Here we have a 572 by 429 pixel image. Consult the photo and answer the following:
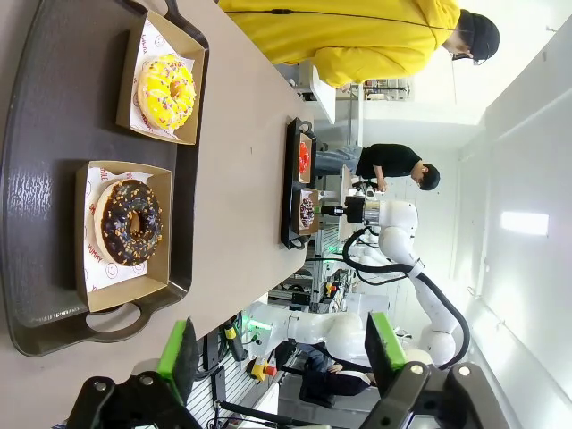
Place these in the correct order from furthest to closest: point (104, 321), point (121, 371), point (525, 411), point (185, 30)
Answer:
point (525, 411), point (185, 30), point (121, 371), point (104, 321)

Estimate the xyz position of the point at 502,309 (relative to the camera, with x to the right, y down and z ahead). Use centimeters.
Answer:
(223.7, 93.5, 271.1)

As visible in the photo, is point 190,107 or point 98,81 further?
point 190,107

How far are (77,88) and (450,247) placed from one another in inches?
196.50

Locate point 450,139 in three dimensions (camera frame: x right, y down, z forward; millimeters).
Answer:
(2414, -1150, 4202)

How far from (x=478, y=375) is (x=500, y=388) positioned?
337.2cm

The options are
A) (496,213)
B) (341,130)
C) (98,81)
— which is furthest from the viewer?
(341,130)

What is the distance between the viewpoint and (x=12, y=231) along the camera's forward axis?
0.208 metres

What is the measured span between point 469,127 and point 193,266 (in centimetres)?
451.9

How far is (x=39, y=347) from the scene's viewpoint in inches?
8.60

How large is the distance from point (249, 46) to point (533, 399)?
2.920 metres

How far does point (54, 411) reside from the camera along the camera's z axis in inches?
9.21

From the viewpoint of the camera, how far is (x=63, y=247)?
264mm

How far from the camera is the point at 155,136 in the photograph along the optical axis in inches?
13.84

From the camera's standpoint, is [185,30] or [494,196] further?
[494,196]

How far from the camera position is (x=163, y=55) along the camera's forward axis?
336 millimetres

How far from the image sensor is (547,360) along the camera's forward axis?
1685mm

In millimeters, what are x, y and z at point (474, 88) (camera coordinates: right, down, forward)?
(2748, -1889, 3885)

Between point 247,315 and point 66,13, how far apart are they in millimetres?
1030

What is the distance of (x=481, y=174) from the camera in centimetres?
365.9

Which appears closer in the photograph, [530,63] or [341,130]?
[530,63]

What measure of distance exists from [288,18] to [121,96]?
0.640 m

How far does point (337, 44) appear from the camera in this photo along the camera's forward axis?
2.651 feet
